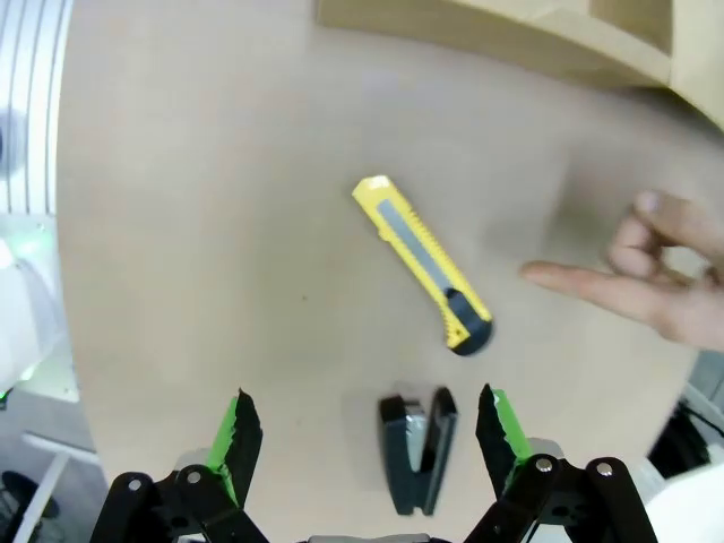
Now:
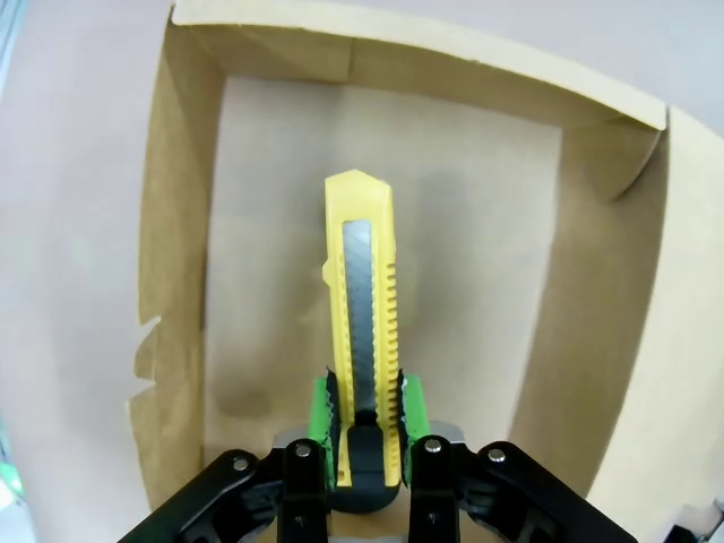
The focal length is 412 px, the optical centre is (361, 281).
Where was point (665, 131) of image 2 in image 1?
out of view
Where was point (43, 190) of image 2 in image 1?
out of view
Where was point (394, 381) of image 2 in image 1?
moved
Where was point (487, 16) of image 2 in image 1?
out of view
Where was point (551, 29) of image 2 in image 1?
out of view
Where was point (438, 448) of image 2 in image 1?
on the gripper
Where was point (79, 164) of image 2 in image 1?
out of view
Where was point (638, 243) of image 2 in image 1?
out of view
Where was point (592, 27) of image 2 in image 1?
out of view
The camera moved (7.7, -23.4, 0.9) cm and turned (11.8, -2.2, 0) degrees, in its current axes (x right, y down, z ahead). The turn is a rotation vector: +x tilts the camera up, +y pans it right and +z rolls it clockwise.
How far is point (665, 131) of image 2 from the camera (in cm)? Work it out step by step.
Same point in image 1: out of view, so can't triangulate
Depth by eye ≈ 12.1 cm
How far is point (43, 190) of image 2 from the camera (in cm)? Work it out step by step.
Same point in image 1: out of view, so can't triangulate
Depth by eye ≈ 18.4 cm
